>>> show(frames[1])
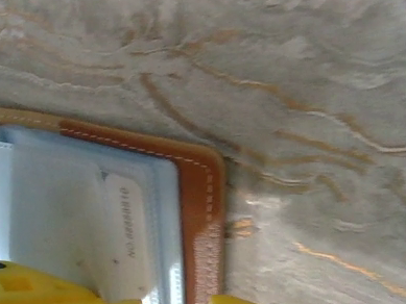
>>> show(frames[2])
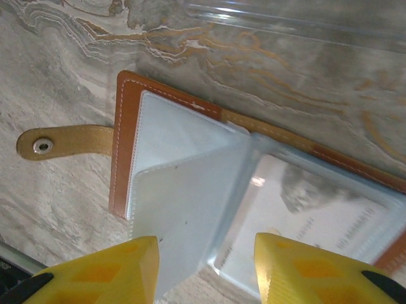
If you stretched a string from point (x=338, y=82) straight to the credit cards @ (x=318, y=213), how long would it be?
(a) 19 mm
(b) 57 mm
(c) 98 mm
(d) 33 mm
b

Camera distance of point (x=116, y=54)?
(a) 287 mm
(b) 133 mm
b

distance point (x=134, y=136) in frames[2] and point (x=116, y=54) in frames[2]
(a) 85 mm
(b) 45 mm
b

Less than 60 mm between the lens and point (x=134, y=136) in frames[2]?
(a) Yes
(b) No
b

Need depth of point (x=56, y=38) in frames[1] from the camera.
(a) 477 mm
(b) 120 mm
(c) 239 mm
b

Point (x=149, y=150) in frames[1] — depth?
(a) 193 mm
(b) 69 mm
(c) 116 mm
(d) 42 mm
c

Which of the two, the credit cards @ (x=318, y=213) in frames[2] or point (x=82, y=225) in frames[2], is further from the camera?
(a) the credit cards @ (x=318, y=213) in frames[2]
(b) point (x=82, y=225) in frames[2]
b

